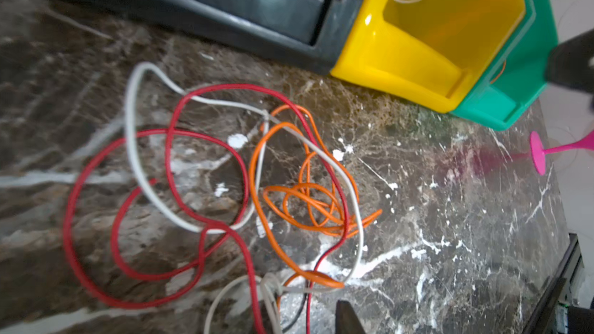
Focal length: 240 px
Relative to the jaws, the side-to-side position of the marble is 6.1 inches right.
The approach depth from the fingertips to the marble is about 4.7 inches.
Per the wrist feed, pointing the jaws at the yellow bin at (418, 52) needs a move up.
The along-axis distance from the fingertips to the yellow bin works out to 3.5 inches.
The left-right offset of the yellow bin with respect to the end effector is 2.5 inches right.
